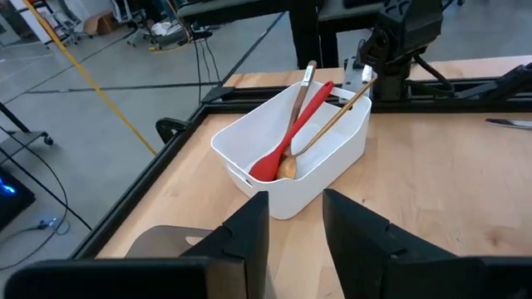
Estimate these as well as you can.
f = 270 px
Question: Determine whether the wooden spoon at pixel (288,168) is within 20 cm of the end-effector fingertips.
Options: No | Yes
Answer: No

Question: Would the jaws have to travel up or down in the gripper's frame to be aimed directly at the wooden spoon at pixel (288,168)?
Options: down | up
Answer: down

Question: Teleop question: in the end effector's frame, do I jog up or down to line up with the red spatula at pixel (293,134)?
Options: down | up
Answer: down

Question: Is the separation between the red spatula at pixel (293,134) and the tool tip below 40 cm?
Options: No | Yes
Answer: Yes

